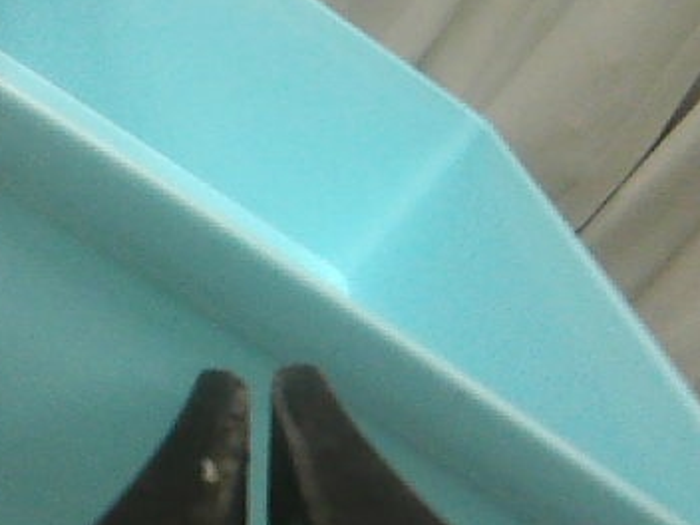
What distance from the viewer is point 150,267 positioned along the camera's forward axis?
142 millimetres

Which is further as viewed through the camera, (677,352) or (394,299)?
(677,352)

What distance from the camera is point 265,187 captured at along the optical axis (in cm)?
45.8

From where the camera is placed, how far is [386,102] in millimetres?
449

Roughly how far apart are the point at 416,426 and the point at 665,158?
0.58 meters

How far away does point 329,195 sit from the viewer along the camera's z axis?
1.518 ft

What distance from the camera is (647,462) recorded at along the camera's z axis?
0.25 meters

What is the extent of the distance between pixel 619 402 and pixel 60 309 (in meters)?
0.17

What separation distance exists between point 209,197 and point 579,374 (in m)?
0.21

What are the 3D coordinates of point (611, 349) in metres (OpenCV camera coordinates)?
(0.072, 0.024, 0.283)

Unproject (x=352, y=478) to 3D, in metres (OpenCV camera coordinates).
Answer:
(0.000, 0.019, 0.086)

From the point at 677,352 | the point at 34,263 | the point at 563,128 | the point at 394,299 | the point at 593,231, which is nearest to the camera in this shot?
the point at 34,263

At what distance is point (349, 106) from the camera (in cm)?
44.7

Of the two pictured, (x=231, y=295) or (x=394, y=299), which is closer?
(x=231, y=295)

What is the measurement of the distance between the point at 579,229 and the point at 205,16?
0.38m

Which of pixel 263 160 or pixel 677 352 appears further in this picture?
pixel 677 352

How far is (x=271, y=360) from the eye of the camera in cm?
15.0

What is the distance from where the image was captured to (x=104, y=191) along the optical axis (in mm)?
135

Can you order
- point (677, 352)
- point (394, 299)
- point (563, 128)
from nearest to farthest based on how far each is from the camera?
point (394, 299), point (563, 128), point (677, 352)

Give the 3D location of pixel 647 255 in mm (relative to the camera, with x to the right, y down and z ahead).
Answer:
(213, -6, 737)

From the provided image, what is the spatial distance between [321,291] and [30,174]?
4.5 centimetres

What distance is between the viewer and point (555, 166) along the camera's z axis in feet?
2.22

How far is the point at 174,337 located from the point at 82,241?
0.02 m
